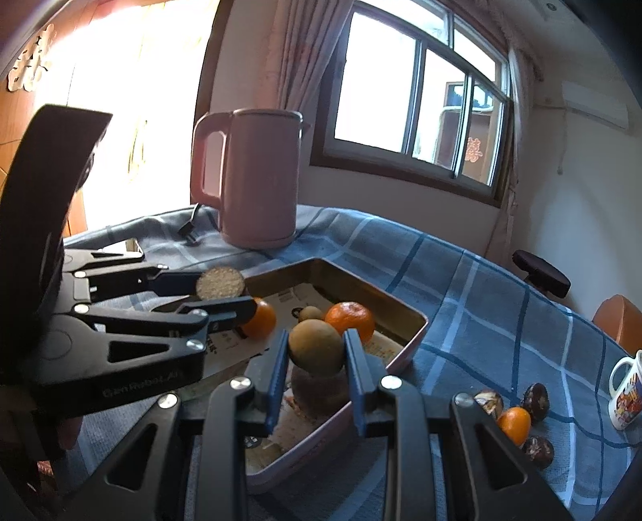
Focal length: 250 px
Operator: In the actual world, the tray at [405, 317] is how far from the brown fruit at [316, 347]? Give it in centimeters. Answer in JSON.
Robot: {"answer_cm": 14.8}
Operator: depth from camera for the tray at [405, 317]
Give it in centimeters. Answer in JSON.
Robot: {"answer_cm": 22.2}
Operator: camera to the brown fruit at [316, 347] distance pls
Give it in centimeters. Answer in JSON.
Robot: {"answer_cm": 10.3}
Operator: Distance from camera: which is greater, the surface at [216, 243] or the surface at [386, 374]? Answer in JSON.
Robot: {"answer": "surface at [216, 243]"}
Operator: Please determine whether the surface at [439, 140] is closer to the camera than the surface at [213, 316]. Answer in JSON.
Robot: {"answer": false}
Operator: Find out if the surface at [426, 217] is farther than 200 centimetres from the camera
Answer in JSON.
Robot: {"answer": false}
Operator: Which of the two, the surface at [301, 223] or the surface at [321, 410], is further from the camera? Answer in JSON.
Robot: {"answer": "surface at [301, 223]"}
